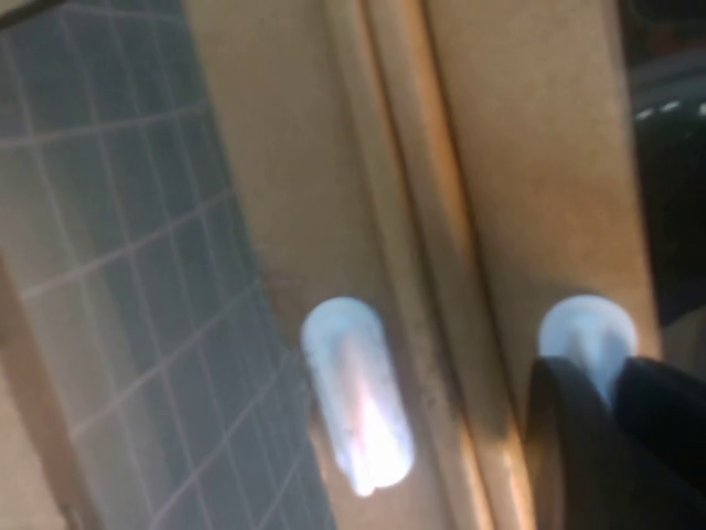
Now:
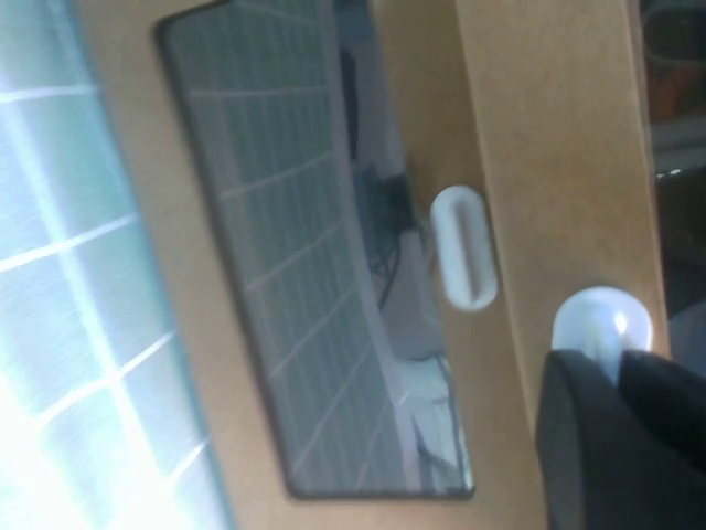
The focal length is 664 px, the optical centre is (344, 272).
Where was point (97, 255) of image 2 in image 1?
out of view
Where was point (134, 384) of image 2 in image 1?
out of view
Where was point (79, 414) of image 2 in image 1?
out of view
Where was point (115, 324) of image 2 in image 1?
out of view
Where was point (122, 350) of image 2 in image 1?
out of view
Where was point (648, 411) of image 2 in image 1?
on the gripper
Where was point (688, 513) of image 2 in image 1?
on the gripper
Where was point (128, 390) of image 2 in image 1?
out of view
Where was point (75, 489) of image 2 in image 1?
out of view
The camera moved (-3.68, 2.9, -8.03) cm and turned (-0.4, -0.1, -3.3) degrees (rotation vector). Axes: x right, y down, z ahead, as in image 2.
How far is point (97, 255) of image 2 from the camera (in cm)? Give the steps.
Same point in image 1: out of view, so can't triangulate
Depth ≈ 24.4 cm
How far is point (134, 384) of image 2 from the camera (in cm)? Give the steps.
Same point in image 1: out of view, so can't triangulate
Depth ≈ 25.4 cm
